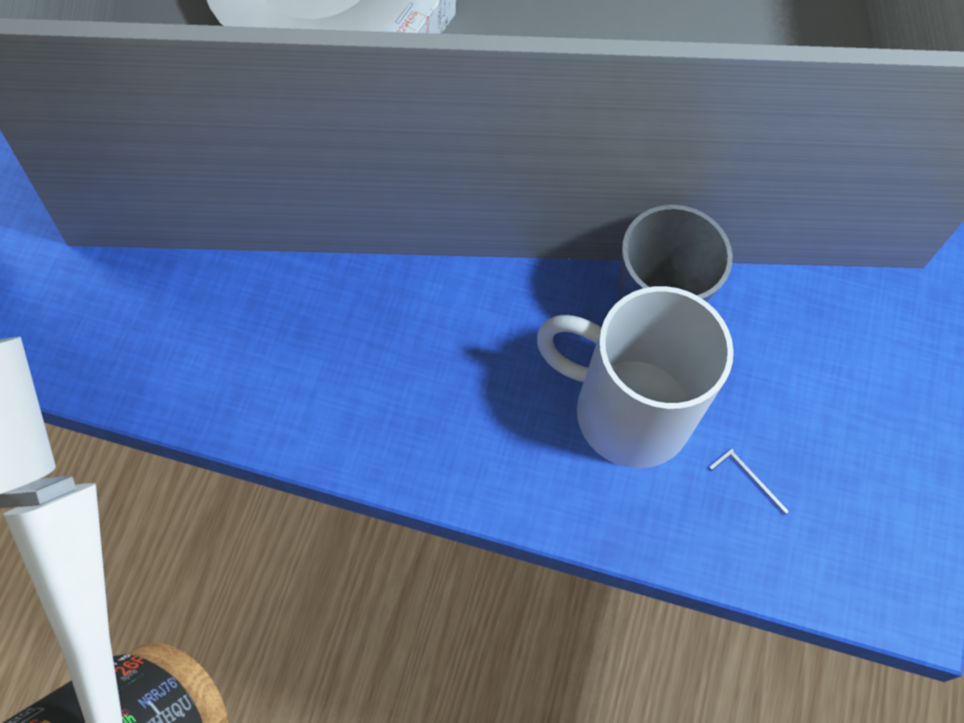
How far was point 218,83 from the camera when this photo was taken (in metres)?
0.612

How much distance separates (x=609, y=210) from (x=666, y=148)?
7.5 cm

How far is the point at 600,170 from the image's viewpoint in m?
0.689

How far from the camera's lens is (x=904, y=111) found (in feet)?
2.078

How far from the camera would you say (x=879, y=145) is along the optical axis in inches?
26.14

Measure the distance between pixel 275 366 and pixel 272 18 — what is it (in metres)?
0.264

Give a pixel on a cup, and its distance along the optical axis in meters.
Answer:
(675,252), 0.745 meters

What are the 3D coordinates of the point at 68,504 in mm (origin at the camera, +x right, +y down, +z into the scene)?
(-154, 53, 419)

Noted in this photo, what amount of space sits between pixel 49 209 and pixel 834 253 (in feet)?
1.733

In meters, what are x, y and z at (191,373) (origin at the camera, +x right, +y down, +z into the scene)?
(-0.191, 0.008, 0.743)

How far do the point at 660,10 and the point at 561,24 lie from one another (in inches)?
3.14

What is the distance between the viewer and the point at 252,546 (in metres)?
1.398

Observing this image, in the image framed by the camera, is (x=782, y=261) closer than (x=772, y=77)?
No

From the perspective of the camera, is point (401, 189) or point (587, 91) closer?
point (587, 91)

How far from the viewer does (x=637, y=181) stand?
0.700 meters

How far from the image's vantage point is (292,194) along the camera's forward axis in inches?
28.12

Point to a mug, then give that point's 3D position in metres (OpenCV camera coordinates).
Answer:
[651,361], at (0.113, 0.000, 0.753)

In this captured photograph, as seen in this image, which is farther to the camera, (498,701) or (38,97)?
(498,701)

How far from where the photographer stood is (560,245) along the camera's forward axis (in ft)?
2.536
